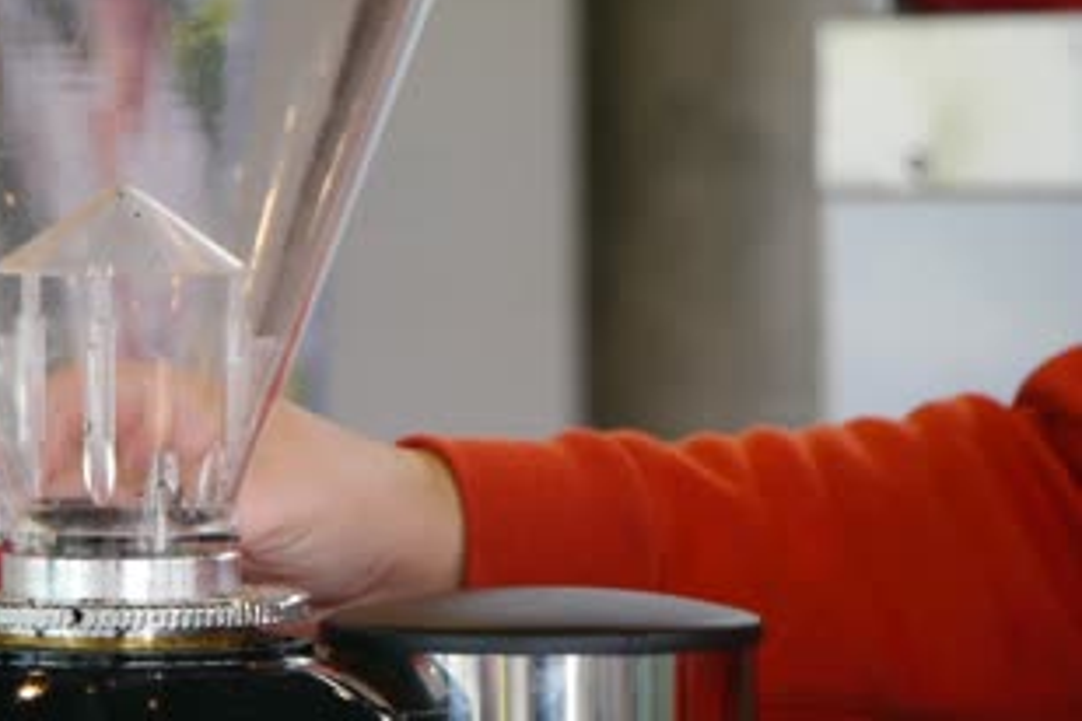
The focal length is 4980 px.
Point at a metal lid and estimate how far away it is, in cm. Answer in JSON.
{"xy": [544, 624], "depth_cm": 152.4}
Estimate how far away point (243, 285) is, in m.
1.50
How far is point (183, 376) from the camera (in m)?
1.50
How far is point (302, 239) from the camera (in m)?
1.51
